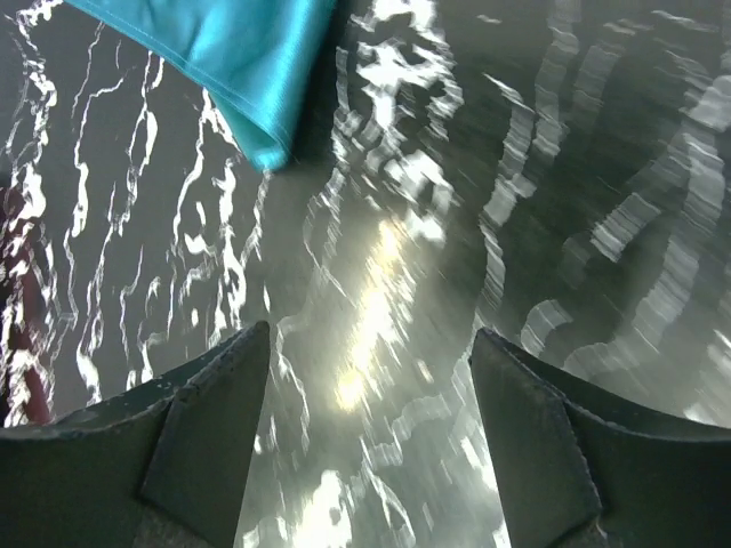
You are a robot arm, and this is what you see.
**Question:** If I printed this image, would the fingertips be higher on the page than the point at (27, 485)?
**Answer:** yes

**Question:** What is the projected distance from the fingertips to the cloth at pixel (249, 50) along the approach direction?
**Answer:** 15.2 centimeters

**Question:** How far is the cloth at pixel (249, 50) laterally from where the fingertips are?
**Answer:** left: 5.9 centimeters

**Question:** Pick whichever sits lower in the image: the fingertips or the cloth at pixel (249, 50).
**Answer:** the fingertips

